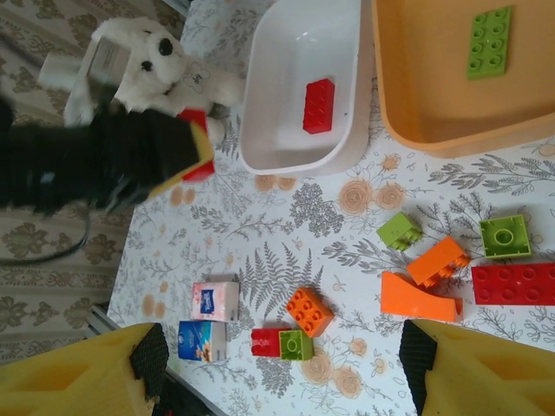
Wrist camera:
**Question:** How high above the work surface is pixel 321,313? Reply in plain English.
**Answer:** Relative to the work surface, the height of pixel 321,313 is 19 millimetres.

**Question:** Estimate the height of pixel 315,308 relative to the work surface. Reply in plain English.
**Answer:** Pixel 315,308 is 20 millimetres above the work surface.

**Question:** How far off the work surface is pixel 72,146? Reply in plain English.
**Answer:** Pixel 72,146 is 271 millimetres above the work surface.

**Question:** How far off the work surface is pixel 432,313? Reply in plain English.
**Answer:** Measured up from the work surface, pixel 432,313 is at 31 millimetres.

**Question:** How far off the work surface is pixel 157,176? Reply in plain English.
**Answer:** Measured up from the work surface, pixel 157,176 is at 217 millimetres.

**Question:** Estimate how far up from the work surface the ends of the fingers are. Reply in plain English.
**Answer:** The tool tip's height over the work surface is 266 millimetres.

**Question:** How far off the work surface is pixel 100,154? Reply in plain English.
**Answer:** Pixel 100,154 is 253 millimetres above the work surface.

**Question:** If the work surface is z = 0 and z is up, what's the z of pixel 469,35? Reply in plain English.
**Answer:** Measured up from the work surface, pixel 469,35 is at 0 millimetres.

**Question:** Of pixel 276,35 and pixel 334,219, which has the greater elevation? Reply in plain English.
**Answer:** The one that's higher is pixel 276,35.

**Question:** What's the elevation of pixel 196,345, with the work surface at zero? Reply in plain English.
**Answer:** Relative to the work surface, the height of pixel 196,345 is 28 millimetres.

